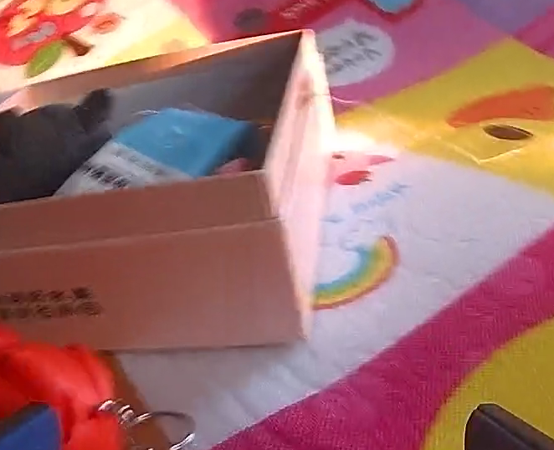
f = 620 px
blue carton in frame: Yes.
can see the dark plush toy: Yes.
